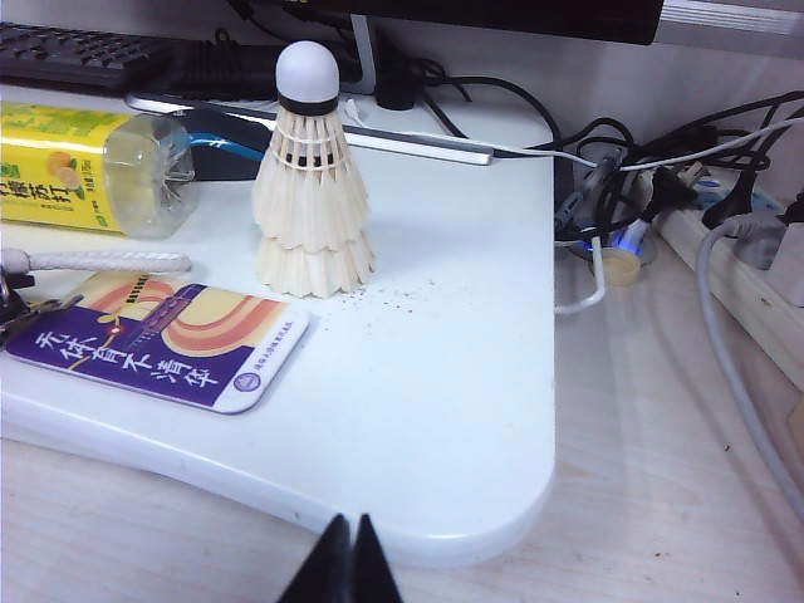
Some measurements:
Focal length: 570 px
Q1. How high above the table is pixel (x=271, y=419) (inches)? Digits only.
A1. 0.0

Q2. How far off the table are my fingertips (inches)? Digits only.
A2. 3.2

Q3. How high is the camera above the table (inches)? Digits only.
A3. 6.7

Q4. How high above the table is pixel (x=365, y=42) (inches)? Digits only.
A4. 2.1

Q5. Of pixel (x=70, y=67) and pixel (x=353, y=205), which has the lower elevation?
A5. pixel (x=70, y=67)

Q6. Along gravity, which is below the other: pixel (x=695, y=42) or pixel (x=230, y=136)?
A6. pixel (x=230, y=136)

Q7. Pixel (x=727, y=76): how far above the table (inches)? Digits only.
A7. 1.9

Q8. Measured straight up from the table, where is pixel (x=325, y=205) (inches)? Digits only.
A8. 1.8

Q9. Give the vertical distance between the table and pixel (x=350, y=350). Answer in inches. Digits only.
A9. 0.0

